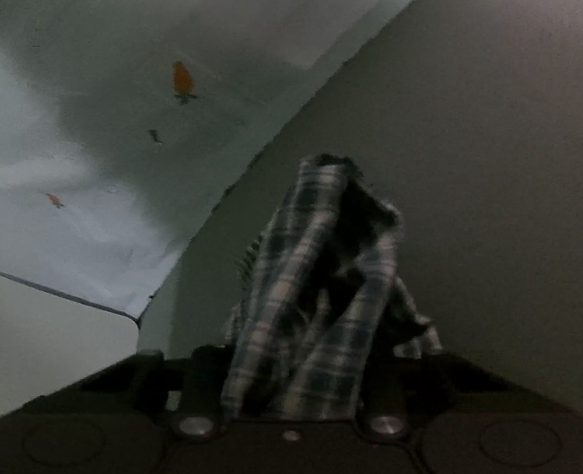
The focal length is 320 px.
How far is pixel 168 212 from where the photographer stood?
1.732 feet

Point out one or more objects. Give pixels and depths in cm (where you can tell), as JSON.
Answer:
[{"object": "grey mat", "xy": [506, 166]}, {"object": "white panel", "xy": [38, 333], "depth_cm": 60.0}]

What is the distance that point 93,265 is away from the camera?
1.965 ft

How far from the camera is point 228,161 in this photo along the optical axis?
0.464 m

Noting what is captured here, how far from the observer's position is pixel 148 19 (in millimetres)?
278

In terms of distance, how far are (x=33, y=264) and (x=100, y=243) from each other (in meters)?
0.222

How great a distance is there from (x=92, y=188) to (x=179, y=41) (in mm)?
292

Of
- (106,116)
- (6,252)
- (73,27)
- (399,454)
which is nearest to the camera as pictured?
(399,454)

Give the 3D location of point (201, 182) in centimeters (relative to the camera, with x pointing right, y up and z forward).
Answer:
(-14.1, 8.7, 48.8)

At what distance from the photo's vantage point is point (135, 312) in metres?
0.756

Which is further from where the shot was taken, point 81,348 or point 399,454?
point 81,348

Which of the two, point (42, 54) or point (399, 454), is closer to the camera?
point (399, 454)

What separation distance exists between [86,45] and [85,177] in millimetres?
230

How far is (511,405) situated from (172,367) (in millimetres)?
87

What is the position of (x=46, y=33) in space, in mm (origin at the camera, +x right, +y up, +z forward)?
(-295, 252, 244)

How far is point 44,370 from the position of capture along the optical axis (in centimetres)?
57.4

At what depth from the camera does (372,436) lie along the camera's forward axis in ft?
0.168

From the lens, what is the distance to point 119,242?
56.3cm
